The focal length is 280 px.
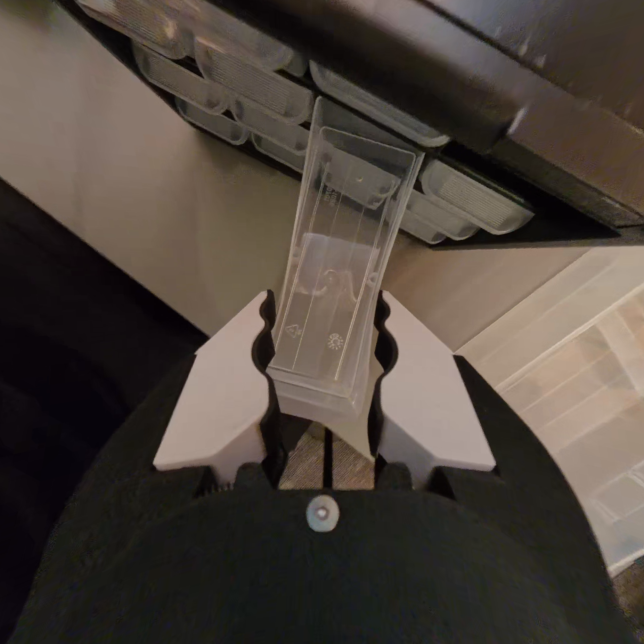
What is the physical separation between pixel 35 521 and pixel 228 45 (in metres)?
0.35

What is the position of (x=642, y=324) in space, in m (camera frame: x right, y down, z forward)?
(0.343, 0.002, 0.294)

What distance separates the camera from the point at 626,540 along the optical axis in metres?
0.25

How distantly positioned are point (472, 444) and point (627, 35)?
10.5cm

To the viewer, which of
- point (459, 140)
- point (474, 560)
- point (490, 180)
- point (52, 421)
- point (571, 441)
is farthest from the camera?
point (571, 441)

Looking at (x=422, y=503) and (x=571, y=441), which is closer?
(x=422, y=503)

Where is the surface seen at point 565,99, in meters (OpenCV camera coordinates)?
(0.062, -0.057, 0.070)

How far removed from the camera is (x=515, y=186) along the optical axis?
126 millimetres

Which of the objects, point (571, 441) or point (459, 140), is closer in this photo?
point (459, 140)

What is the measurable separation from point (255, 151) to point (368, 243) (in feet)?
0.51

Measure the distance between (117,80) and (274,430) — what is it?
355mm

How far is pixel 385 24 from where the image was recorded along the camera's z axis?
0.07 metres

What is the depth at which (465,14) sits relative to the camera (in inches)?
2.59

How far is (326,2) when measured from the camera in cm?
6.8

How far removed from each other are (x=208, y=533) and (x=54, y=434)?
328mm

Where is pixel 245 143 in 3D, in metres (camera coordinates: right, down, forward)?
(-0.067, -0.157, 0.246)

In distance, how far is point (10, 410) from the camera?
25.5 centimetres

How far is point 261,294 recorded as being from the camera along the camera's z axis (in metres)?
0.12

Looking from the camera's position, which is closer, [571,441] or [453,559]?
[453,559]

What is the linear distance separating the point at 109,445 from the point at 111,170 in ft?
1.04

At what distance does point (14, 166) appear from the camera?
0.28 meters

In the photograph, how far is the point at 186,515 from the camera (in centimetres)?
4.9

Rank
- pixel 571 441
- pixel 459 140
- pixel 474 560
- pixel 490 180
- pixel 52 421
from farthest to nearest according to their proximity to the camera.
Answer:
pixel 571 441, pixel 52 421, pixel 490 180, pixel 459 140, pixel 474 560
